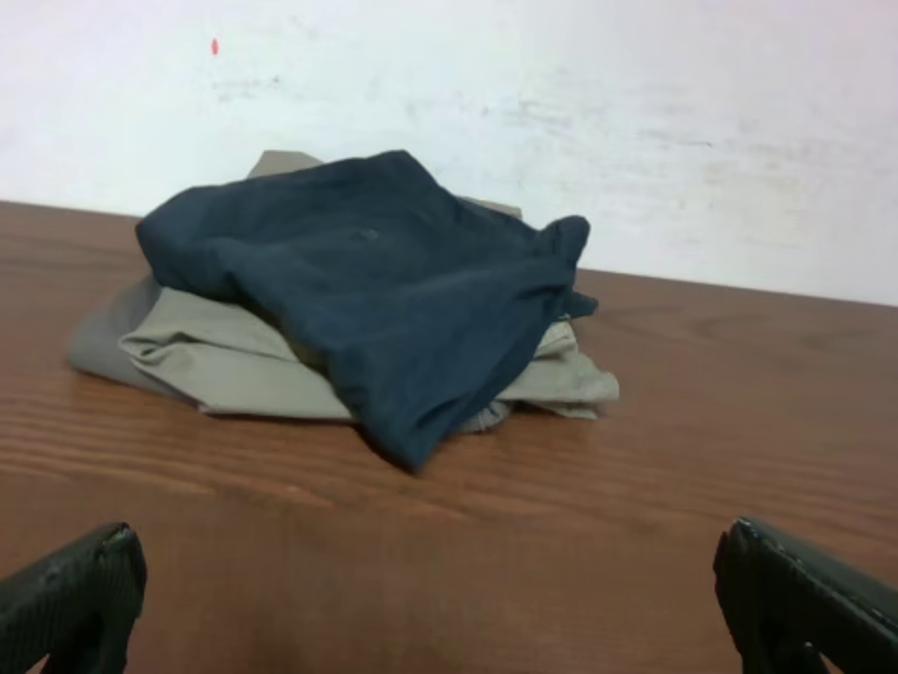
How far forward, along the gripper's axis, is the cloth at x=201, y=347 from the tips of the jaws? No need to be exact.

Still 0.25 metres.

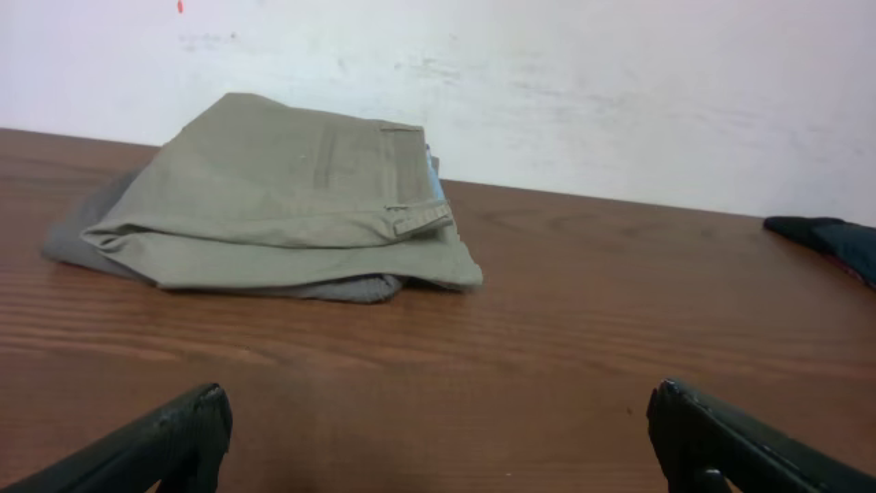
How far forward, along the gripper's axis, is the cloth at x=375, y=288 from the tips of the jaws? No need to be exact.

Still 0.24 metres.

